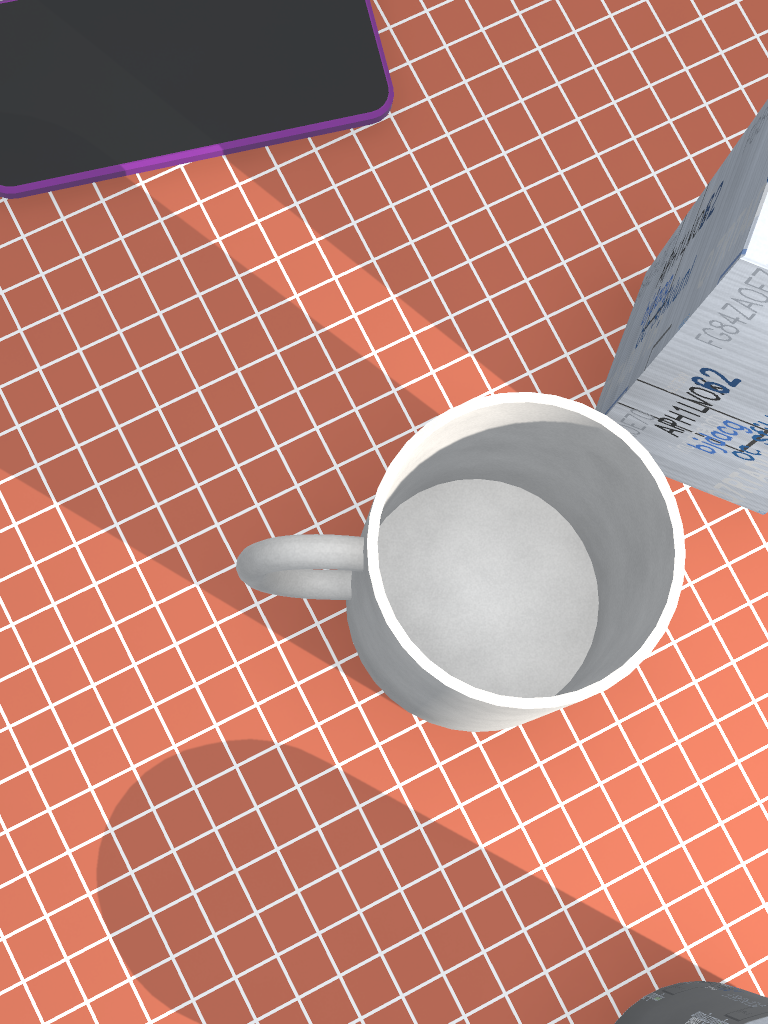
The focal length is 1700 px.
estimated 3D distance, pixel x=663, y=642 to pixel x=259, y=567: 16.3cm
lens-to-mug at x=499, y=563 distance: 58.4cm
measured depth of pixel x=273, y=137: 60.3cm
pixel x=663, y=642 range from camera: 58.7cm
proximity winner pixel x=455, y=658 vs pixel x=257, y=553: pixel x=257, y=553
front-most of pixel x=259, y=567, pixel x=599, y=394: pixel x=259, y=567
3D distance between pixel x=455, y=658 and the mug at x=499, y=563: 3.6cm
